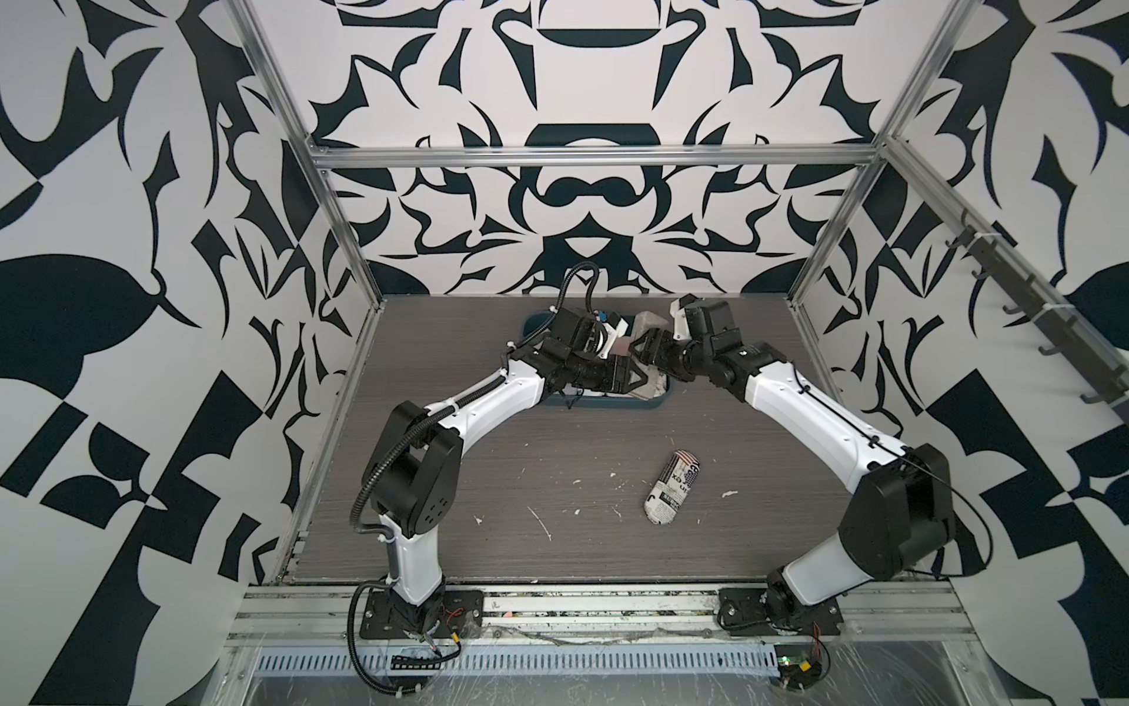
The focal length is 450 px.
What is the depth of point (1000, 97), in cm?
69.6
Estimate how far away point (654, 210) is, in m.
1.077
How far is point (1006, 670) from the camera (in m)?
0.696
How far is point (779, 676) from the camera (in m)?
0.708
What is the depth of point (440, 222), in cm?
109.4
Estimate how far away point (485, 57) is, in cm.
81.5
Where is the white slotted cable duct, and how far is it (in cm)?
(564, 660), 71.8 cm
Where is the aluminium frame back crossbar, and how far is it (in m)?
(319, 155), 0.929 m
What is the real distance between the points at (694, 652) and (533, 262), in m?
0.909
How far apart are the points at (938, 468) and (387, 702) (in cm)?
80.9
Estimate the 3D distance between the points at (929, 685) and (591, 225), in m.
1.056
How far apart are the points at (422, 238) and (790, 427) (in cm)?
93.6
